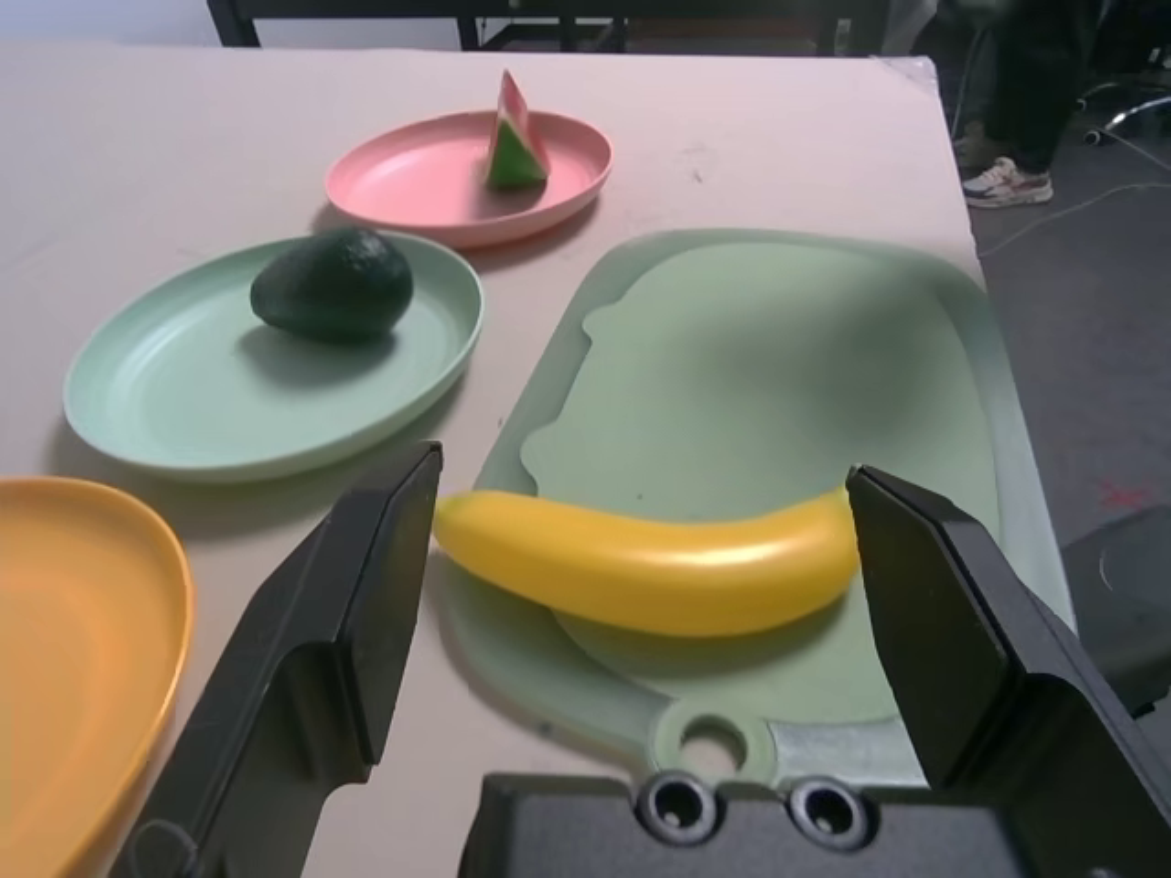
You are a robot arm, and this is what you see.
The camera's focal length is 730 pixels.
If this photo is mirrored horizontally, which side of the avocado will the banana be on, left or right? Left.
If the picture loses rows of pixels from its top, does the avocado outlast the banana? No.
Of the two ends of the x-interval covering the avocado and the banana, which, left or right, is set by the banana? Right.
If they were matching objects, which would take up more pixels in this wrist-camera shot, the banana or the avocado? The banana.
